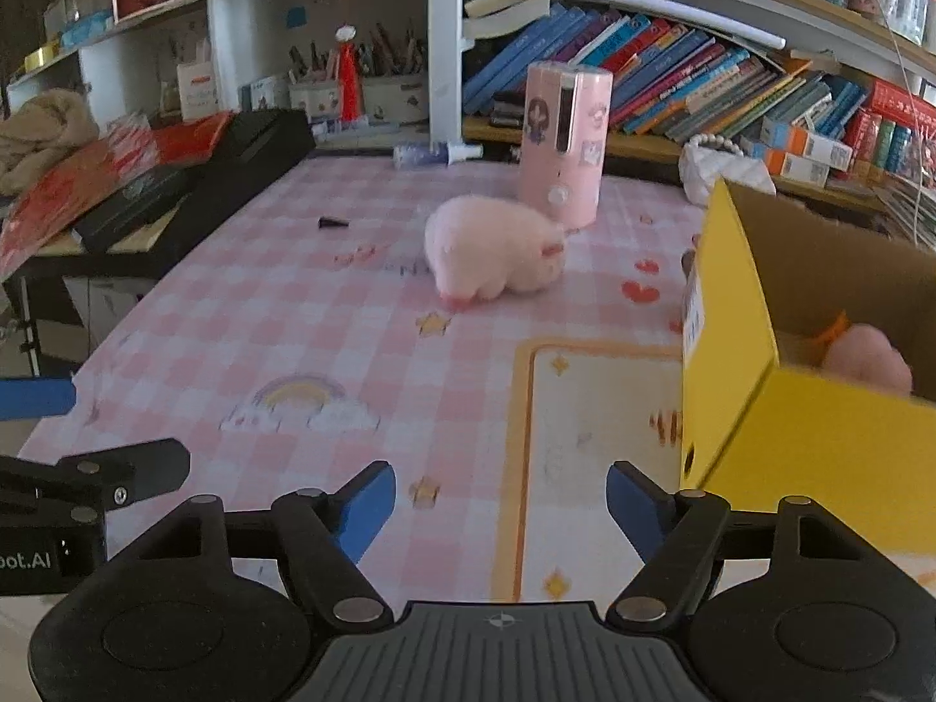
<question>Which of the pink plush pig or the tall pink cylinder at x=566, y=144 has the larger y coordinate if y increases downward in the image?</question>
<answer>The pink plush pig.</answer>
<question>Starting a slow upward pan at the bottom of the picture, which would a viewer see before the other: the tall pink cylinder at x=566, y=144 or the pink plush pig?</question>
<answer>The pink plush pig.</answer>
